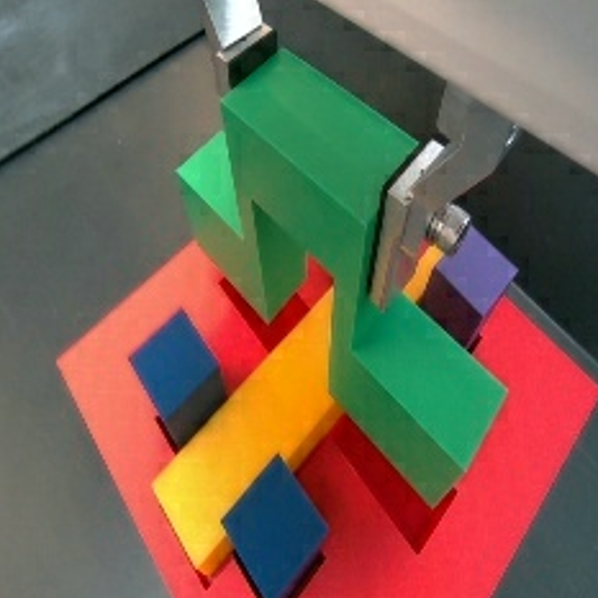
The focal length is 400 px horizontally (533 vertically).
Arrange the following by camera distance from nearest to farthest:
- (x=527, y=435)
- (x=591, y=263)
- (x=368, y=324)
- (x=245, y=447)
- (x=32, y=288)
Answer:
(x=368, y=324) → (x=245, y=447) → (x=527, y=435) → (x=591, y=263) → (x=32, y=288)

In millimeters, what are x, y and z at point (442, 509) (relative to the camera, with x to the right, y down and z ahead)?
(79, 87, 220)

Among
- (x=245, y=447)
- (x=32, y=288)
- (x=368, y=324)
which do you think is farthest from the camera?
(x=32, y=288)

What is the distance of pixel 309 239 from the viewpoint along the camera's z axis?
5.41 inches

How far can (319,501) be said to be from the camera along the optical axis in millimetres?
209

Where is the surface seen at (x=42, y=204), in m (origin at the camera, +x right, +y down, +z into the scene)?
(-0.230, -0.064, 0.353)

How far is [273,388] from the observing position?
202 millimetres

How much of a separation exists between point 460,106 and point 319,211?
47mm

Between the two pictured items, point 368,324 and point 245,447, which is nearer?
point 368,324

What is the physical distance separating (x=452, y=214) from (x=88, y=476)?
0.261 meters

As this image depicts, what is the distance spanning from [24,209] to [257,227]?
0.295 m

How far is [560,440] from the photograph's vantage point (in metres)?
0.222

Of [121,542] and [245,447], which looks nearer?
[245,447]

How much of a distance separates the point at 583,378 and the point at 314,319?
16.3cm

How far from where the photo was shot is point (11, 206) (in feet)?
1.155

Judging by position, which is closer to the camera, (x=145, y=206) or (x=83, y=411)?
(x=83, y=411)

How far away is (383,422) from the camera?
0.542ft

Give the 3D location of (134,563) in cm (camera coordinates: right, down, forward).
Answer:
(-10.1, 12.2, 24.4)

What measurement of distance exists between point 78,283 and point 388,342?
271 millimetres

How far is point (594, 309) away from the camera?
286 millimetres

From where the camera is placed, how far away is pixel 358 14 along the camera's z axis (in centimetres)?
7.9

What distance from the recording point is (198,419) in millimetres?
195
